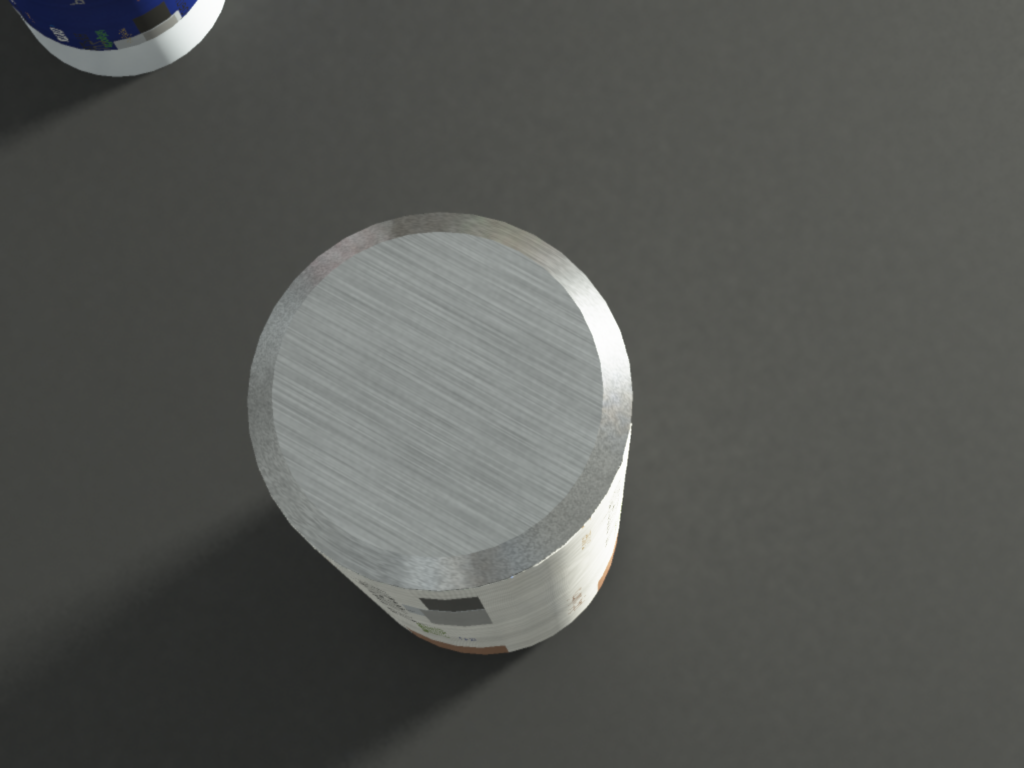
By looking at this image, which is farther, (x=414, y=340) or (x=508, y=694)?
(x=508, y=694)

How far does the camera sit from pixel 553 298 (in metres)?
0.26

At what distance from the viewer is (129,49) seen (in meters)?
0.40

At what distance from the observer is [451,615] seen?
11.72 inches

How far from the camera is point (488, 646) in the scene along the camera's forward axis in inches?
14.32

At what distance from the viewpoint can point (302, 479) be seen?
261 mm

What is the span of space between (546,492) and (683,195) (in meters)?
0.16

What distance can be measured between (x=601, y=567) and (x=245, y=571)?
8.3cm

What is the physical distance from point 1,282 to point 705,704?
17.0 centimetres

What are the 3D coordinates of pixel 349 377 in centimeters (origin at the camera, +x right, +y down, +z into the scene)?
(-2.2, -0.1, 26.3)

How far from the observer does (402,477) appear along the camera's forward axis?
260 millimetres

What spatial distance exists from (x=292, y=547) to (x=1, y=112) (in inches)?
4.49

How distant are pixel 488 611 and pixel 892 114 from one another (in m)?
0.17

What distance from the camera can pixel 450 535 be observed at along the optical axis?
0.848 ft

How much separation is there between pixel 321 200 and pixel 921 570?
0.477 ft

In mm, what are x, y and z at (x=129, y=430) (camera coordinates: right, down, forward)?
(-79, 10, 400)

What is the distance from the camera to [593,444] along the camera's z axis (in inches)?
10.24

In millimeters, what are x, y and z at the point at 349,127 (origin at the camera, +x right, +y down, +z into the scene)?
(-34, -54, 412)

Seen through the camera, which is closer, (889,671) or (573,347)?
(573,347)

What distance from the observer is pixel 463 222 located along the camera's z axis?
26.9cm

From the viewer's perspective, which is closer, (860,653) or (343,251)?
(343,251)
